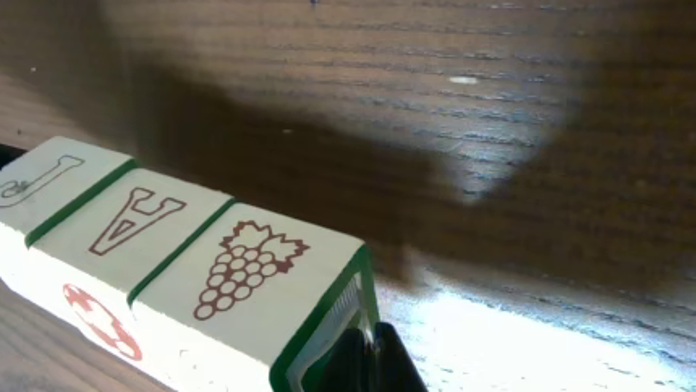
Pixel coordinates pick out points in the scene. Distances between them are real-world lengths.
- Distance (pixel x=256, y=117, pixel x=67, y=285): 0.05 m.
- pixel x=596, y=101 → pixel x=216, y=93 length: 0.09 m.
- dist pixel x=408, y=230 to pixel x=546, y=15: 0.05 m.
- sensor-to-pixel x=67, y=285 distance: 0.10 m.
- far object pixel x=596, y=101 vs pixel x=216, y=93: Pixel x=216, y=93.
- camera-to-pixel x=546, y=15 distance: 0.09 m.
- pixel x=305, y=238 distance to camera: 0.09 m.
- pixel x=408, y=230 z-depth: 0.11 m.
